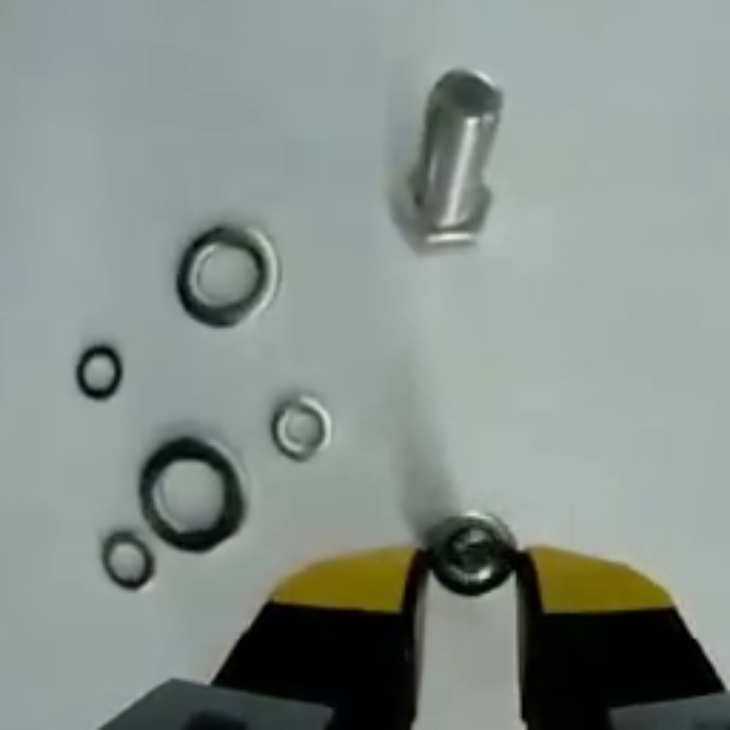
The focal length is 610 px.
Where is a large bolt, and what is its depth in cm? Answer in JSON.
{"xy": [457, 152], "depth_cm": 15.9}
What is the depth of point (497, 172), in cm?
21.7
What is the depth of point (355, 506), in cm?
17.0
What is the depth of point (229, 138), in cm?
21.1
